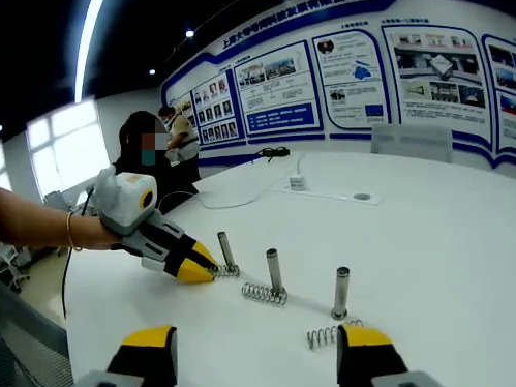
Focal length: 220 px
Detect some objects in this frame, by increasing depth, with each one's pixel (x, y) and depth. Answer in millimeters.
metal spring: [317, 337], 175 mm
metal pin: [339, 310], 189 mm
metal pin: [272, 256], 217 mm
metal spring: [266, 294], 242 mm
metal pin: [221, 236], 276 mm
metal spring: [219, 270], 297 mm
white power strip: [359, 198], 447 mm
white power adapter: [298, 182], 530 mm
gray chair: [426, 142], 706 mm

